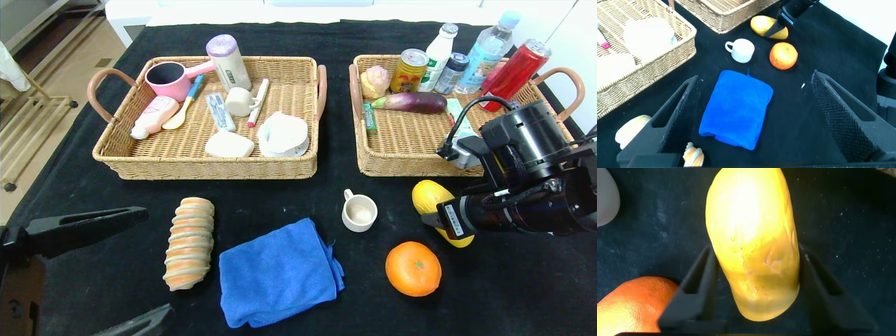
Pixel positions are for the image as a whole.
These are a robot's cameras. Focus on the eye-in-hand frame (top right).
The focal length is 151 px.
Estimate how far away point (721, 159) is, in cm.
27.0
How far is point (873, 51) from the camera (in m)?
0.579
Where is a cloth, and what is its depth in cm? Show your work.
Pixel: (736, 109)
Edge pixels: (709, 97), (765, 115)
Apparent size = sqrt((765 - 709)^2 + (115 - 97)^2) = 59 px
Physical size ≈ 11.8 cm
Depth = focal length * physical size / apparent size = 151 * 11.8 / 59 = 30.2 cm
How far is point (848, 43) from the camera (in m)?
0.571
